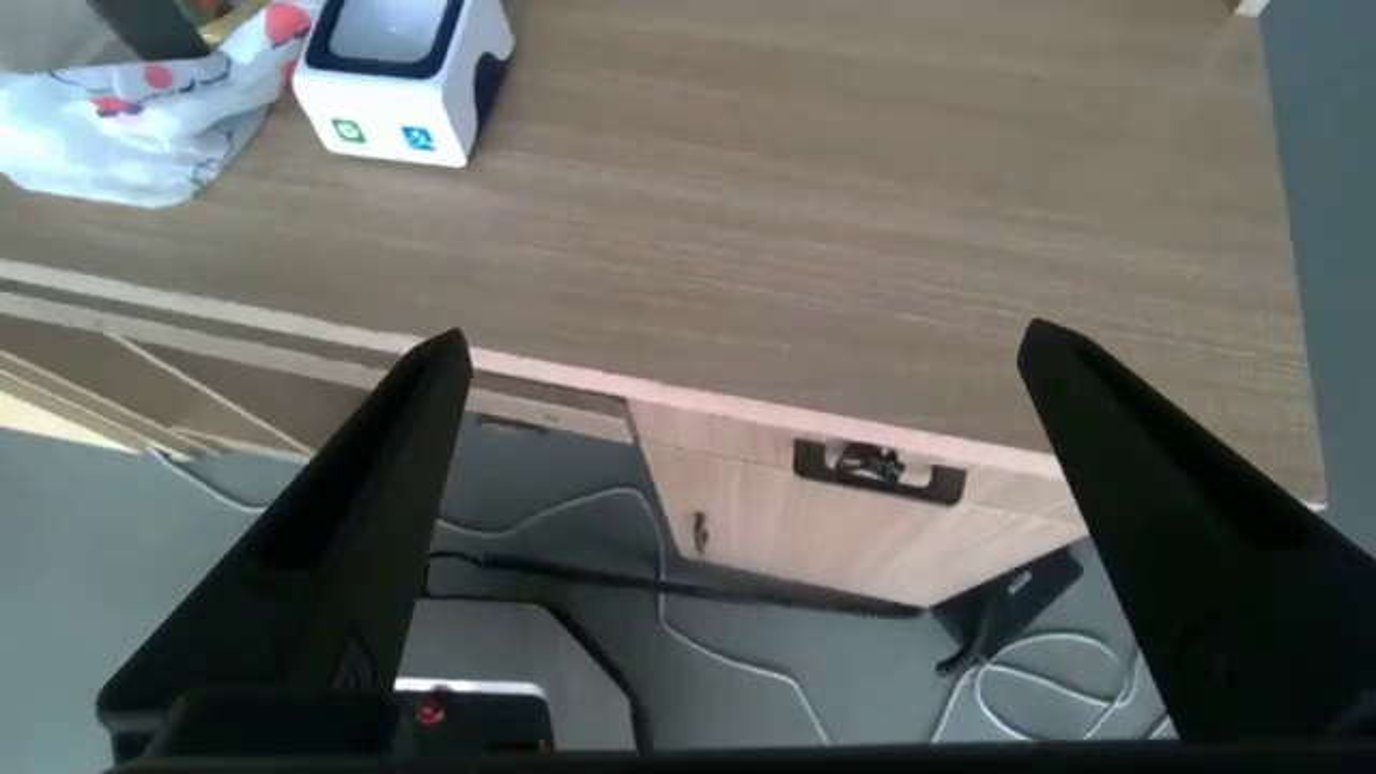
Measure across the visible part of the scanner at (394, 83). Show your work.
Real size ≈ 12.6 cm
Edge pixels: (289, 83), (504, 83)
Size in the image = 504 − 289 = 215 px
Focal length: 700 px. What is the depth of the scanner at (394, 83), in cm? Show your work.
Distance = focal length × real size ÷ size in the image = 700 × 12.6 ÷ 215 = 41.0 cm
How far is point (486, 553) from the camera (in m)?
1.052
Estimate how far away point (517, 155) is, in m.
0.444
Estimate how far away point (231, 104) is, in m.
0.427
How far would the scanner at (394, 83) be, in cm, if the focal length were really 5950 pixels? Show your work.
Distance = focal length × real size ÷ size in the image = 5950 × 12.6 ÷ 215 = 348.7 cm
